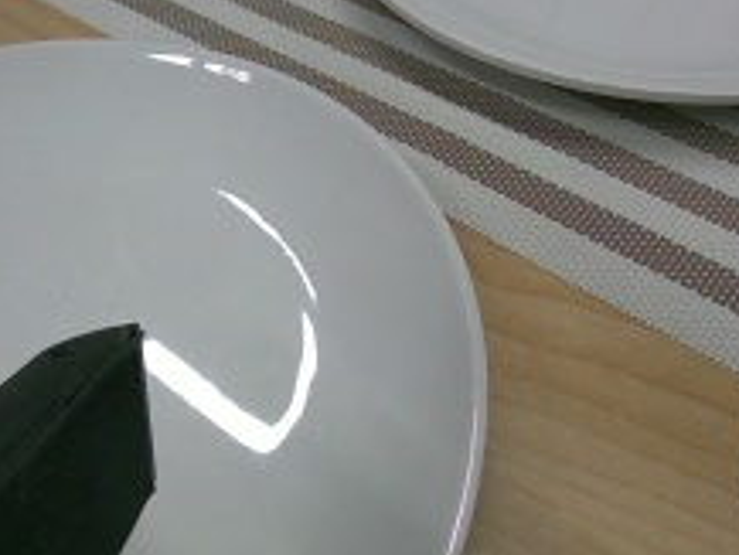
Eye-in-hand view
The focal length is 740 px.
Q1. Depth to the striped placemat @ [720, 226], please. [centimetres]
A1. 18.0cm

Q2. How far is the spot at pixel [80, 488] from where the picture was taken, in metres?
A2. 0.074m

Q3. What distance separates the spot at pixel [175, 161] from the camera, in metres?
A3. 0.188m

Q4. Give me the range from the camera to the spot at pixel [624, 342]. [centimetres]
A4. 16.1cm

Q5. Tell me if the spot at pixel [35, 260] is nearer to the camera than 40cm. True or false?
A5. true

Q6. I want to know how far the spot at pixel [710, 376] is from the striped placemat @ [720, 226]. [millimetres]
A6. 44mm

